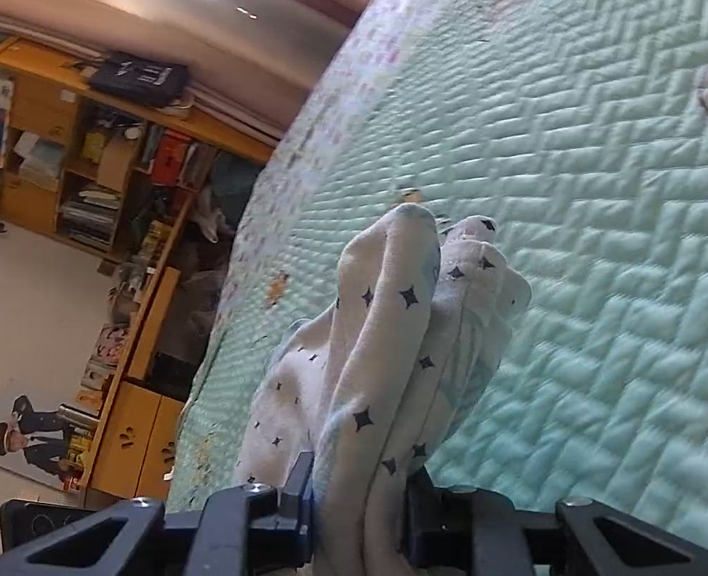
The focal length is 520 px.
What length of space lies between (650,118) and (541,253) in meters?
0.091

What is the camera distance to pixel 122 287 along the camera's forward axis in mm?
2463

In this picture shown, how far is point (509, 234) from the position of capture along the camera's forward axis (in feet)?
0.975

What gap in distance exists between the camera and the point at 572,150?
0.877 feet

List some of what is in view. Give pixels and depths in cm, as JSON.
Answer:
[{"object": "quilt", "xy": [678, 374], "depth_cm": 15.8}]

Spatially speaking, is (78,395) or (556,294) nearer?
(556,294)

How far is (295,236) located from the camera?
2.832ft

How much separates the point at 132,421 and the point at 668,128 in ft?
6.090

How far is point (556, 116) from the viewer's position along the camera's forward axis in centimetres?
29.4

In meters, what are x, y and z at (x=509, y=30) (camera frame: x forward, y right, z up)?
(0.409, 0.133, 0.227)

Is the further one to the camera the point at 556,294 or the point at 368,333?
the point at 556,294

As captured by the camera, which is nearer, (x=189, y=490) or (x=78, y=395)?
(x=189, y=490)

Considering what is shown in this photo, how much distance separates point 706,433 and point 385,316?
0.395 ft

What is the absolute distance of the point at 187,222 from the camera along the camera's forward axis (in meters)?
2.496

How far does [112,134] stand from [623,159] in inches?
99.65

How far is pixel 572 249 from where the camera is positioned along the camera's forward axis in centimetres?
24.0

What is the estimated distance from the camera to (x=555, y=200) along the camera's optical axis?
26.8 cm

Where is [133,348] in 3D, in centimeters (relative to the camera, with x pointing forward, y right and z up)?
(190.8, -85.1, -22.0)
